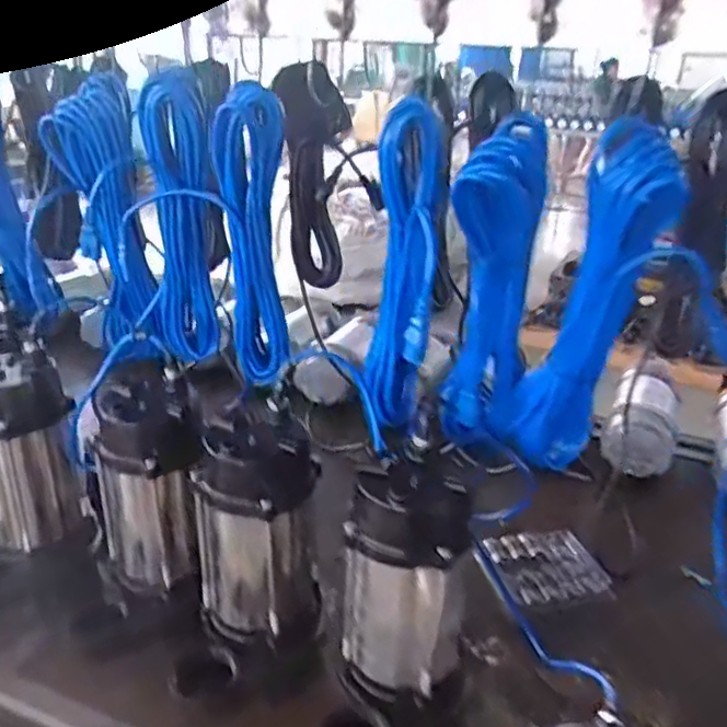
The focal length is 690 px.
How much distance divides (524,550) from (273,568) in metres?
0.49

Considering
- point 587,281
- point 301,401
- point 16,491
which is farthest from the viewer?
point 301,401

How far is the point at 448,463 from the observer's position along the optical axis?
710mm

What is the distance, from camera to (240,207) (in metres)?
0.79

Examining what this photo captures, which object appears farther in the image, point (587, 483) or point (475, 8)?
point (587, 483)

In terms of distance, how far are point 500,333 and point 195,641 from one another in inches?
19.18

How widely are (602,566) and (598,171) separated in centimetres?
64.6

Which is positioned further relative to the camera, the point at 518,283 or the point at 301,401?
the point at 301,401

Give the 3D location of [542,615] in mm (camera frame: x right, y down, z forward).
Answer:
(251, 354, 966)

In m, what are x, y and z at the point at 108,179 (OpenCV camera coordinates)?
(-0.317, -0.229, 0.857)

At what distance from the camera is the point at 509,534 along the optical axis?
1113 mm

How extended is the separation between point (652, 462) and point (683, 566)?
23.8 centimetres

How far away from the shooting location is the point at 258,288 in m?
0.84

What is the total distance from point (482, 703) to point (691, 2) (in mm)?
943

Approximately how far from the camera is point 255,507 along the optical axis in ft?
2.33

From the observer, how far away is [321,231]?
1191 millimetres

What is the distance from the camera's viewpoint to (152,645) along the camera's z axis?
76.5 cm

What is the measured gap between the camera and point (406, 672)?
2.406 feet

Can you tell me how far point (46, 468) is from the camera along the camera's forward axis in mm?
890

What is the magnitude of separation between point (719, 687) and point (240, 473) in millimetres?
733

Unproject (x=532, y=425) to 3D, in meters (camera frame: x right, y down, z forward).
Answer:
(0.188, 0.069, 0.767)

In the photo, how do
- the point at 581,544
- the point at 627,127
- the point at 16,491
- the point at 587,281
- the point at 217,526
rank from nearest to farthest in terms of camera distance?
the point at 627,127, the point at 587,281, the point at 217,526, the point at 16,491, the point at 581,544
